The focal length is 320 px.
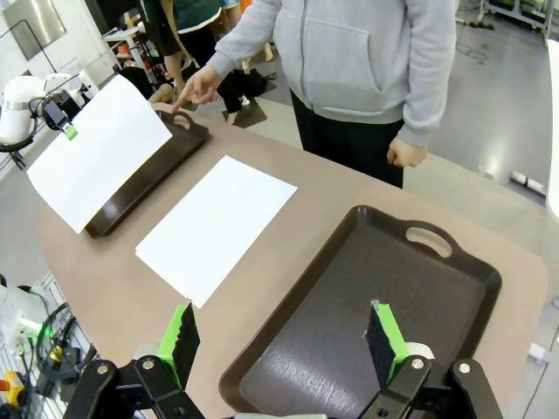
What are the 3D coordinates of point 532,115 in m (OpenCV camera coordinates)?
(1.971, -0.813, 1.817)

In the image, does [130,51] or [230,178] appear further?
[130,51]

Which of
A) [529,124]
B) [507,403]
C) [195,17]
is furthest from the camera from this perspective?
[529,124]

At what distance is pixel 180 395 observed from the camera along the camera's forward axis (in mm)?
77

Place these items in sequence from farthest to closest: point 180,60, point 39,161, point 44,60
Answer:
point 44,60
point 180,60
point 39,161

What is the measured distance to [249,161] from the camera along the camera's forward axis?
0.694 metres

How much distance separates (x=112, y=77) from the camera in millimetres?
3541

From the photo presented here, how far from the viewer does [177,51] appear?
212.6cm

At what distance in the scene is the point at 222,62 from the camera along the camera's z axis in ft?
2.448

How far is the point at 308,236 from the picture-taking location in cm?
55.3

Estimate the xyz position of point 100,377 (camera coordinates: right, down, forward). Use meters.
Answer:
(-0.058, 0.050, 0.079)

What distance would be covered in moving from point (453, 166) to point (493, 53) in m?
1.926

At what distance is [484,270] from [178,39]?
6.347 ft

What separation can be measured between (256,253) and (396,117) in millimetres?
466

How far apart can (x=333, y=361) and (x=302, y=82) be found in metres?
0.583

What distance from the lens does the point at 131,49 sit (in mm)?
2487

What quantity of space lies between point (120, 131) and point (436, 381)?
0.665 m

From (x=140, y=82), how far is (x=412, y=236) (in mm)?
2845

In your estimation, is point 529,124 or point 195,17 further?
point 529,124

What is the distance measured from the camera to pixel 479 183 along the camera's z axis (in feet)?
5.150

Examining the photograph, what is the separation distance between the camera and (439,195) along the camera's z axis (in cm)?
158.0

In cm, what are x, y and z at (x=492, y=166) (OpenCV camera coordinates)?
(129.3, -32.4, 162.2)
